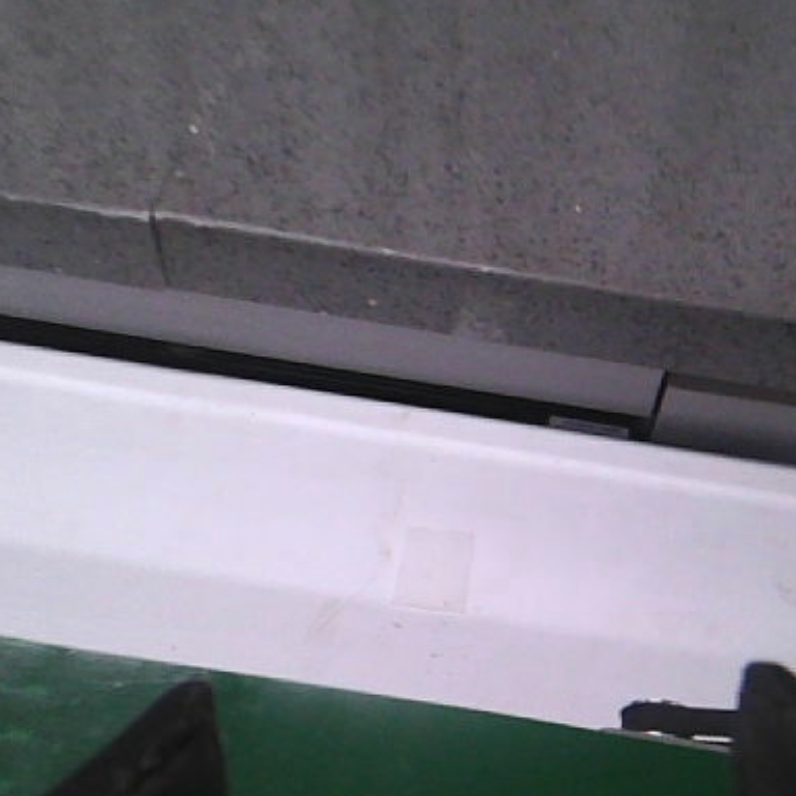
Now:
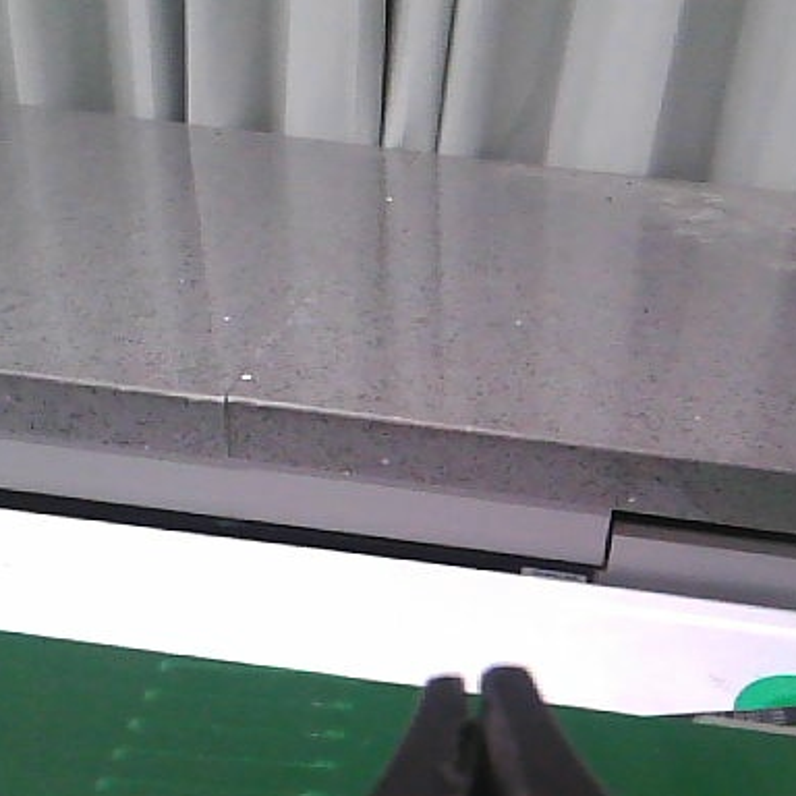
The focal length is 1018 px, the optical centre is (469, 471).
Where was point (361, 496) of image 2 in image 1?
[345, 332]
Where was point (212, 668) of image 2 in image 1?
[141, 677]
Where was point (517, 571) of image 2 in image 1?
[543, 421]
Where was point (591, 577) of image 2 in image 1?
[635, 430]
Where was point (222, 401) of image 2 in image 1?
[147, 219]
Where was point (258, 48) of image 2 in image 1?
out of view
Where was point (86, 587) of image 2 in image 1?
[2, 455]
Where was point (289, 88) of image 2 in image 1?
out of view
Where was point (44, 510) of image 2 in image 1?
out of view
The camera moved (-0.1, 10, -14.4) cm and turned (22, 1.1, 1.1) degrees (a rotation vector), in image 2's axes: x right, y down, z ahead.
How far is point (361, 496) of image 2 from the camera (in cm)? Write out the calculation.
In image 1: (345, 332)
Lens distortion: small
With the camera's turn undone = (345, 332) rotated by (-22, -1.1, -1.1) degrees = (323, 732)
Parallax in y = 732 - 496 = 236 px
Pixels from centre = 732 - 471 = 261 px
Depth = (focal length × move down - pixels from centre × move ahead) / parallax = (1018 × 10 - 261 × (-14.4)) / 236 = (10180 - (-3758.4)) / 236 = 13938.4 / 236 = 59.1 cm
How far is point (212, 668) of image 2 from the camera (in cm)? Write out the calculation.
In image 1: (141, 677)
Lens distortion: small
With the camera's turn undone = (141, 677) rotated by (-22, -1.1, -1.1) degrees = (68, 1155)
Parallax in y = 1155 - 668 = 487 px
Pixels from centre = 1155 - 471 = 684 px
Depth = (focal length × move down - pixels from centre × move ahead) / parallax = (1018 × 10 - 684 × (-14.4)) / 487 = (10180 - (-9849.6)) / 487 = 20029.6 / 487 = 41.1 cm
